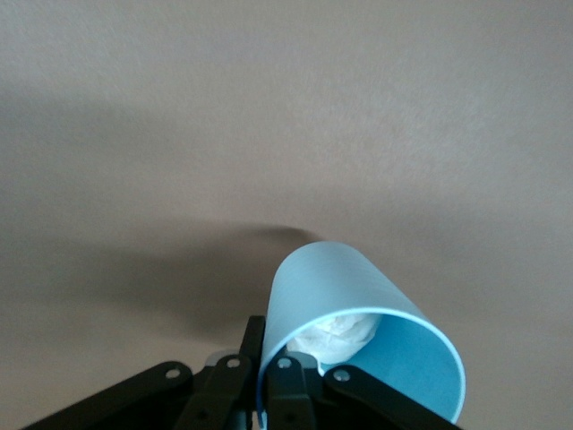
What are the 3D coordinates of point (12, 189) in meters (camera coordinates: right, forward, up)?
(-0.143, 0.177, 0.015)

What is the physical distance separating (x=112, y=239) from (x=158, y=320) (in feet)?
0.182

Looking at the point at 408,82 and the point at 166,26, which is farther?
the point at 408,82

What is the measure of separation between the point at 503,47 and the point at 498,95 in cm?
2.5

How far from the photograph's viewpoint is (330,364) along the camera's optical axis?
18.4 centimetres

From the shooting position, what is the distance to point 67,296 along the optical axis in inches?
7.73

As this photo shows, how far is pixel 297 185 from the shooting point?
198 mm

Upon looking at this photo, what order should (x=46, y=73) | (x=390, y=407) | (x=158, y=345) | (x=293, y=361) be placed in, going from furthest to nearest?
(x=158, y=345) > (x=46, y=73) > (x=293, y=361) > (x=390, y=407)

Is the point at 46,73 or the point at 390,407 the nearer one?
the point at 390,407

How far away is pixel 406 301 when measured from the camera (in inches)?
5.10

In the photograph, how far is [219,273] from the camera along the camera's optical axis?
0.675 feet

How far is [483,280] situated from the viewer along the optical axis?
0.770ft

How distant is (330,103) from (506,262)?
16.2 cm

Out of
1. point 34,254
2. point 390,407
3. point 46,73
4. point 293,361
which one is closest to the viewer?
point 390,407

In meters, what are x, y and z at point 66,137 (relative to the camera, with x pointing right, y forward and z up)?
(-0.113, 0.175, 0.041)

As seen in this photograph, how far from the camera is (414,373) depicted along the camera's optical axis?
0.494 ft

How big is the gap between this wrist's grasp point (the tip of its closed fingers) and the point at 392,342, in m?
0.062

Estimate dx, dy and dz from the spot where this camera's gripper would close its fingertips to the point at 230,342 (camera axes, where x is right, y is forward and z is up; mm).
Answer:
(-27, 55, -16)

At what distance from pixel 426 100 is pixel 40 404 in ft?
0.961

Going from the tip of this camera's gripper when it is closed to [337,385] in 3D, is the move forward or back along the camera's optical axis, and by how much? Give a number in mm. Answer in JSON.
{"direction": "back", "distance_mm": 58}

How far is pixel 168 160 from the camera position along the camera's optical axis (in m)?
0.185

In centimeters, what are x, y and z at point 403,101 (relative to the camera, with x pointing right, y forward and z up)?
(6.4, 19.4, 6.6)

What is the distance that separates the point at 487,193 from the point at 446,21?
10.4 centimetres

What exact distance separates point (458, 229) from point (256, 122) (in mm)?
143

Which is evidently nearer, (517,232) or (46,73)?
(46,73)

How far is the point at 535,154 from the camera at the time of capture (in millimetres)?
215

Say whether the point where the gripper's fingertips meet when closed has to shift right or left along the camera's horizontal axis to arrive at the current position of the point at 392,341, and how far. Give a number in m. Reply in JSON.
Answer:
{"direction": "right", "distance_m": 0.061}
